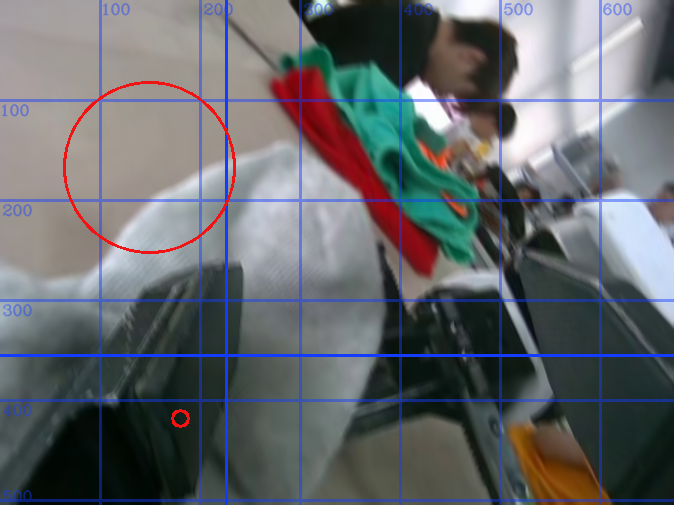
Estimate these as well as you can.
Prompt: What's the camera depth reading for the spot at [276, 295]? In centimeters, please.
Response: 10.9 centimetres

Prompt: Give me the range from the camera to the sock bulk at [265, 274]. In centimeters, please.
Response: 10.9 centimetres

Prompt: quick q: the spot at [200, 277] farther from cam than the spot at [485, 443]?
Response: no

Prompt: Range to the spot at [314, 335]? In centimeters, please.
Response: 11.2 centimetres

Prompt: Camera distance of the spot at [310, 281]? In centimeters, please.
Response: 11.4 centimetres

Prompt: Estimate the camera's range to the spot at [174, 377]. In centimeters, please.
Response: 6.1 centimetres

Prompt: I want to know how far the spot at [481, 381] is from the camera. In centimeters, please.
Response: 13.4 centimetres

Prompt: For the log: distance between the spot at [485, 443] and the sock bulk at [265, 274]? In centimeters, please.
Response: 8.8 centimetres

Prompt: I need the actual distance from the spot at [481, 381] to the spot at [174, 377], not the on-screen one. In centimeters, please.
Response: 10.5 centimetres

